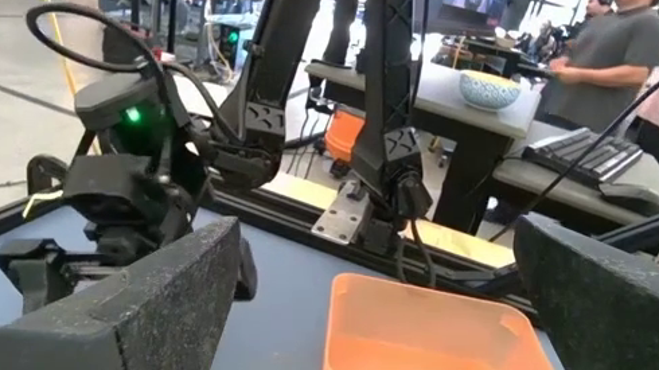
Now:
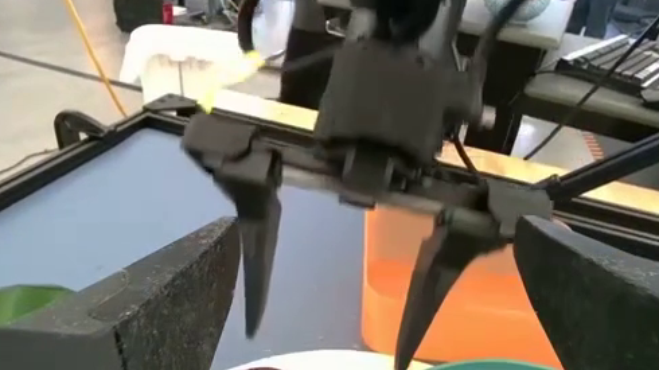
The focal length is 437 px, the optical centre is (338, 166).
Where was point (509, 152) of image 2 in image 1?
[474, 233]
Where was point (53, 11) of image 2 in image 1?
[39, 43]
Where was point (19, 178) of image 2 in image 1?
out of view
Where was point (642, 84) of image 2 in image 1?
[600, 177]
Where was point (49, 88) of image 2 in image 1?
[22, 119]
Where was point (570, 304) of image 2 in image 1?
on the gripper
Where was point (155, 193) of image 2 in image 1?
hidden
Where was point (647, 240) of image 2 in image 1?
hidden
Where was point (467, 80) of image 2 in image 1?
moved
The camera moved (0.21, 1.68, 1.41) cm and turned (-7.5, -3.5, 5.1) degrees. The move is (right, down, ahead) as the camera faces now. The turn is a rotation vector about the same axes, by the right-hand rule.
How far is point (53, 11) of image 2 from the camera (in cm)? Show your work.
Match in image 1: (39, 43)
Lens distortion: small
Without the rotation = (39, 43) rotated by (7.5, 3.5, -5.1) degrees = (53, 12)
Disparity in y = 12 - 11 = 1 px, too small to triangulate
Depth by eye ≈ 423.2 cm
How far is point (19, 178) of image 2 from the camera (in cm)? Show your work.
Match in image 1: out of view, so can't triangulate
Depth by eye ≈ 45.2 cm
